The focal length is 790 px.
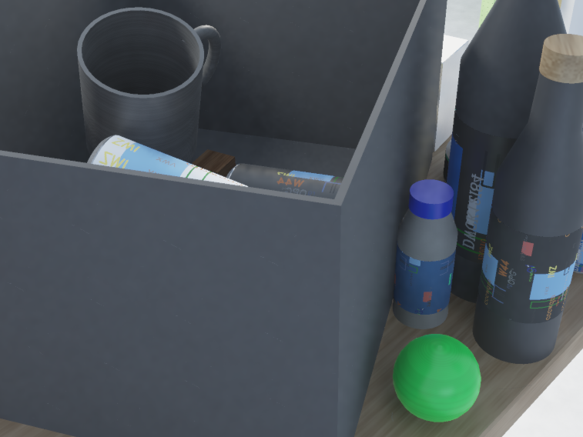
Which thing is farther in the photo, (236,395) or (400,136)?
(400,136)

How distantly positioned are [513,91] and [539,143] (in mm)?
48

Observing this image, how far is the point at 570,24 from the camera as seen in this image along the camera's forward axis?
8.230 ft

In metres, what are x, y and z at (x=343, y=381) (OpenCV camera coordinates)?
(0.028, 0.089, 0.435)

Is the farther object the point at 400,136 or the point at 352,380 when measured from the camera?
the point at 400,136

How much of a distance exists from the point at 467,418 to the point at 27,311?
290 mm

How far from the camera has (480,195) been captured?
56.2 cm

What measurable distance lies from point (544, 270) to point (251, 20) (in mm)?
382

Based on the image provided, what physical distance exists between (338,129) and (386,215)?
300 mm

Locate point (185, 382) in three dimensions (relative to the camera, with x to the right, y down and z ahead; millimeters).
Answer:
(-61, 95, 456)

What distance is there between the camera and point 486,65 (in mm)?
514

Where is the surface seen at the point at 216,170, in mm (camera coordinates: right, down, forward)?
(-68, -44, 720)

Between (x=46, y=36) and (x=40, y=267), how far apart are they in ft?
0.88

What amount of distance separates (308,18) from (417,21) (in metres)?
0.24

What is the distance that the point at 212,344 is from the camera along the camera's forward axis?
429 millimetres

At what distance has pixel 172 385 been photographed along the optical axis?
1.511ft

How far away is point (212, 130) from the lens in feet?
2.75

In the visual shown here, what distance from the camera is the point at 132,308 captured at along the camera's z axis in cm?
43.1

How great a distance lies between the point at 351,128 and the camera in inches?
31.07

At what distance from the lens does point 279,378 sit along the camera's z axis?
43.0cm
